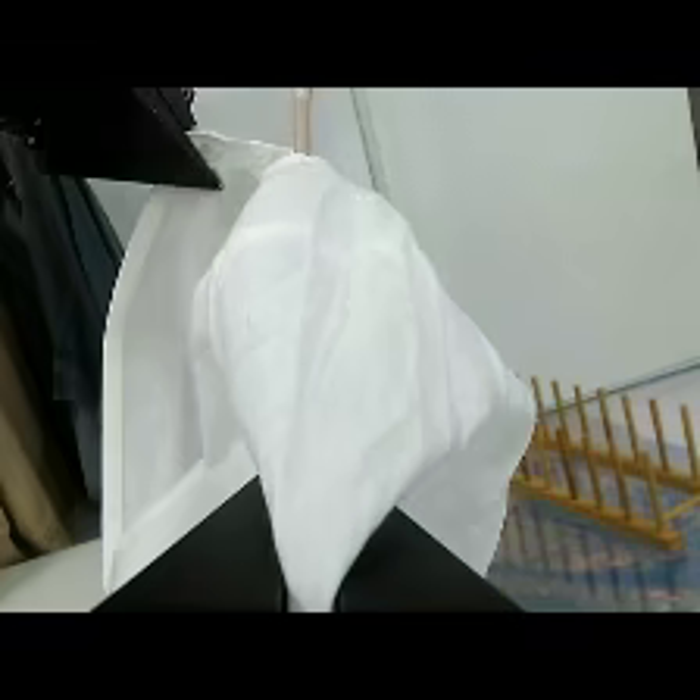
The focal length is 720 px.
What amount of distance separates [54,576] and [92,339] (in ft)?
1.270

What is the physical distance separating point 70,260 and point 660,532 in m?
0.926

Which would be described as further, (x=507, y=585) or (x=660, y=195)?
(x=660, y=195)

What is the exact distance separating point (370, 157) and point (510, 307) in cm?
35.4

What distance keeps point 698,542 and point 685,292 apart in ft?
2.291

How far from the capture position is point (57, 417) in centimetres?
123.5

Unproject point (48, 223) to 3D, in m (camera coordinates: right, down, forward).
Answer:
(-0.406, -0.263, 1.142)

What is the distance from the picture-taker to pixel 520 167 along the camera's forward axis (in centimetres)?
120.5

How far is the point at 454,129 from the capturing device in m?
1.186

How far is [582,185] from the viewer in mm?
1217

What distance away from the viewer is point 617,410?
108.9 centimetres

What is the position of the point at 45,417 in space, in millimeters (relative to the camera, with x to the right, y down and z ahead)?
(-446, 50, 1237)

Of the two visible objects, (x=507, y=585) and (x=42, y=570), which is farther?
(x=42, y=570)

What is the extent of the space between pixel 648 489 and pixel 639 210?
0.610 m

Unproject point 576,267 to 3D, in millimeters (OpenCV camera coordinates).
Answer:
(473, -210, 1242)

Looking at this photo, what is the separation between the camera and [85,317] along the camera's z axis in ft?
3.890

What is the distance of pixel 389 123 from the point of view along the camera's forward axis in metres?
1.180

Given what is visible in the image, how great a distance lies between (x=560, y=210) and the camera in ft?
4.012

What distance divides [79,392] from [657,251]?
1022 mm

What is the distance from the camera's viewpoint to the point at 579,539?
2.515 ft
